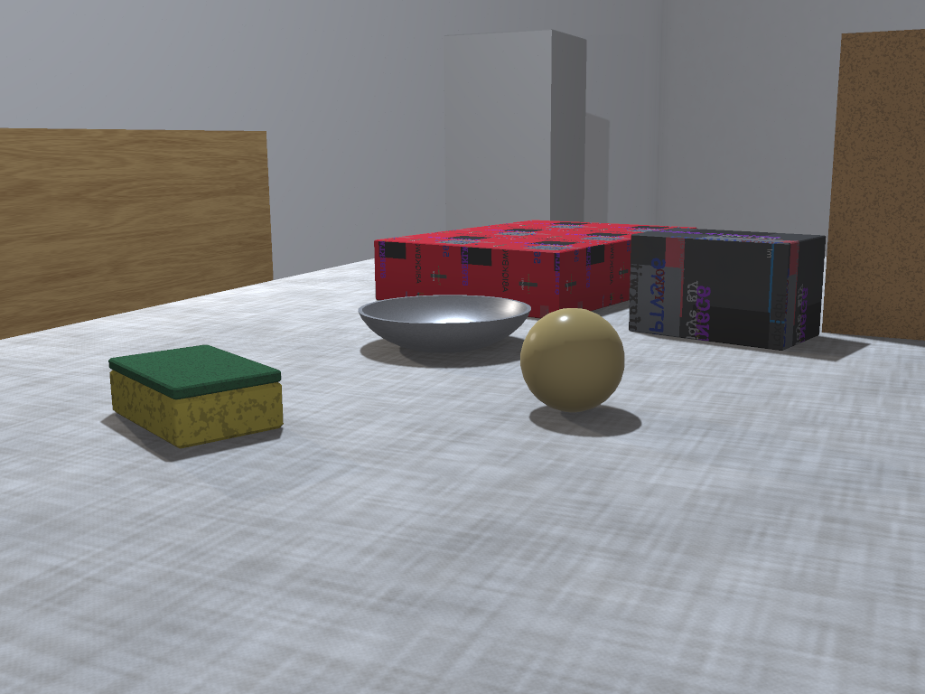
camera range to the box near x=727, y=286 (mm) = 708
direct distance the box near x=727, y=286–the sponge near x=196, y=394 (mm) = 400
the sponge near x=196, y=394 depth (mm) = 479
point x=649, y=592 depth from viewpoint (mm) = 323
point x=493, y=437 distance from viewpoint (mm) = 493
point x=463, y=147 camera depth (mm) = 3671
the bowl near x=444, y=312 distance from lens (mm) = 768
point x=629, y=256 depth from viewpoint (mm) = 904
